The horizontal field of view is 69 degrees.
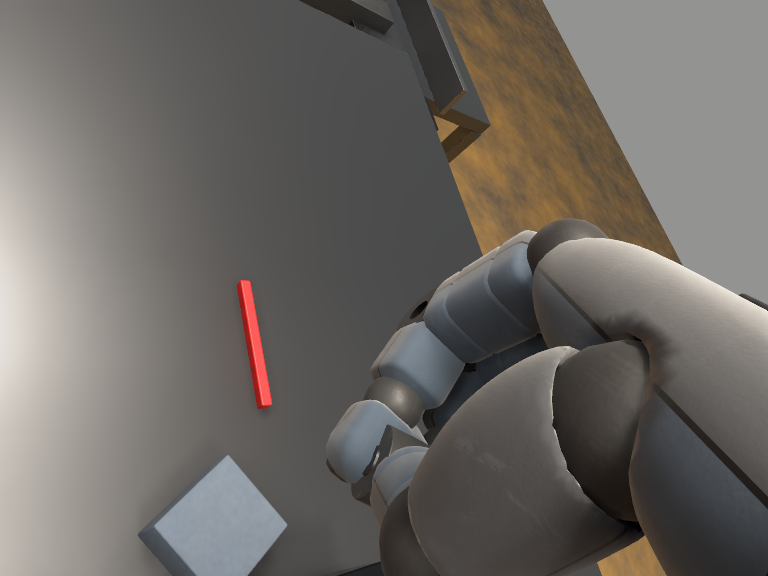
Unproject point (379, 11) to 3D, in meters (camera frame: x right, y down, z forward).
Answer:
(-0.011, -0.653, 1.318)

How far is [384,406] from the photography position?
12.7 centimetres

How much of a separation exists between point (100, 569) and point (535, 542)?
444 mm

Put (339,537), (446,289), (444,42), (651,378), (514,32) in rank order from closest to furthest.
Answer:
(651,378)
(446,289)
(339,537)
(444,42)
(514,32)

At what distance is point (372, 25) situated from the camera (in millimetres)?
1333

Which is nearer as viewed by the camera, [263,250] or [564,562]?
[564,562]

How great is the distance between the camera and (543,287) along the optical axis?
0.322 ft

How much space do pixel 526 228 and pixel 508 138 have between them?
2.430 ft

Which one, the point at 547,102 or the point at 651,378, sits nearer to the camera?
the point at 651,378

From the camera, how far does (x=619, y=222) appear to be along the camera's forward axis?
402.0 cm

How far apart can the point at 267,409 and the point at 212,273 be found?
0.156m

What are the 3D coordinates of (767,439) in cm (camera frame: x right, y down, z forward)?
(3.4, 1.4, 5.0)

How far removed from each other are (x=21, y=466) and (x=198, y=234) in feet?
0.919

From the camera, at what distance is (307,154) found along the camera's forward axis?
787mm

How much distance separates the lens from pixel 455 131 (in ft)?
5.113

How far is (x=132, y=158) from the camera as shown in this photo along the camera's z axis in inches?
23.55

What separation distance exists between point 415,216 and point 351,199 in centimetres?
12.7

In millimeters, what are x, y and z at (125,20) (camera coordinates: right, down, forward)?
(-319, -330, 687)

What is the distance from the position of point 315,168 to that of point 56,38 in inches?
13.04

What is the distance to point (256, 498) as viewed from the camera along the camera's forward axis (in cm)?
46.7

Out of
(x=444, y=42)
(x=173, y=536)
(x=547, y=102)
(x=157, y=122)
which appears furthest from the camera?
(x=547, y=102)

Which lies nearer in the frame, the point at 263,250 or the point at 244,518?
the point at 244,518

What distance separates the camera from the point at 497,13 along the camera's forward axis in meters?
4.533
